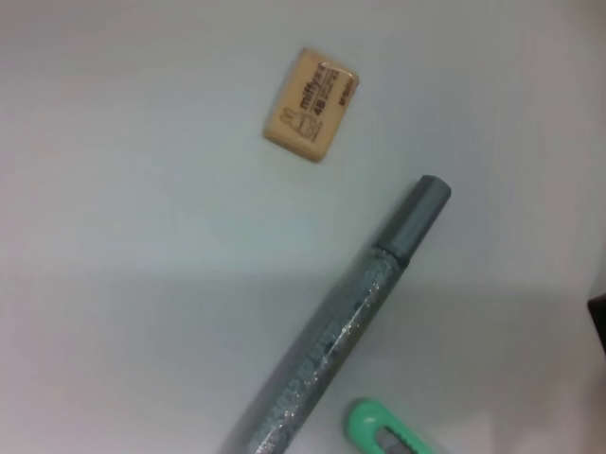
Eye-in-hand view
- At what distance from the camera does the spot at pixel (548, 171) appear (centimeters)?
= 22.0
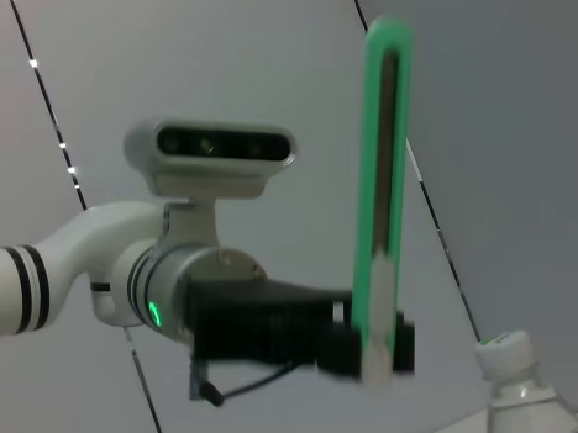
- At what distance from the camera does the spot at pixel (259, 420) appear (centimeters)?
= 86.7
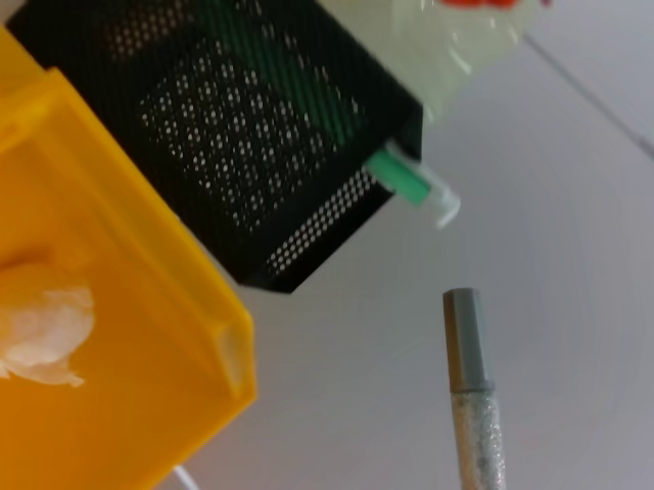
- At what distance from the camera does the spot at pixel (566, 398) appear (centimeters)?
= 40.2
